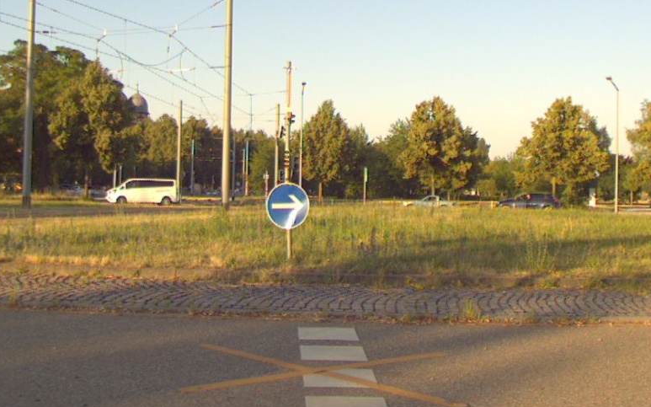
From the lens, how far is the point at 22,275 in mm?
9510

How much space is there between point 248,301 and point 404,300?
1596mm

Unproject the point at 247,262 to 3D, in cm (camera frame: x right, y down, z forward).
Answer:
(-102, 73, 1073)

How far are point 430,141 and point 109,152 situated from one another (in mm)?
26871

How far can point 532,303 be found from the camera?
8663 mm

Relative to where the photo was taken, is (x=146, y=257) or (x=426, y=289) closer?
(x=426, y=289)

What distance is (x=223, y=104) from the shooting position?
107 ft

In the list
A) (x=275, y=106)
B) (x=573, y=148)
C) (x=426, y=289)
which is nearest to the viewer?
(x=426, y=289)

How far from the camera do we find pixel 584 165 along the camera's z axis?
6769 centimetres

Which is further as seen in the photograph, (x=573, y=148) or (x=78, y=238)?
(x=573, y=148)

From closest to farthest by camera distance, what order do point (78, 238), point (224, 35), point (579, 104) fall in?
point (78, 238)
point (224, 35)
point (579, 104)

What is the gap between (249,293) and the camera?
8.69 m

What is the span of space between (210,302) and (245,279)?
148 centimetres

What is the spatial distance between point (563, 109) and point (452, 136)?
9.27m

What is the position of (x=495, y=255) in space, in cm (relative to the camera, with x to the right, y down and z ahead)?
(227, 67, 1138)

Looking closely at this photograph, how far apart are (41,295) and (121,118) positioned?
2458 inches

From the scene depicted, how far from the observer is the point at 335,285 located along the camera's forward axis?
9.38 m

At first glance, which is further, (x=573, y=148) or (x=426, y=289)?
(x=573, y=148)

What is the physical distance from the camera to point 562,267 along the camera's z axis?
10688 mm

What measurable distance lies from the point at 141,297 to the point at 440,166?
73272 mm

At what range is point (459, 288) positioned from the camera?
938cm

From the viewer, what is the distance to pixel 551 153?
68.7 metres

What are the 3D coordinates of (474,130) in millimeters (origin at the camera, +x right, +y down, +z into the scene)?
(14002, -6735, 79135)
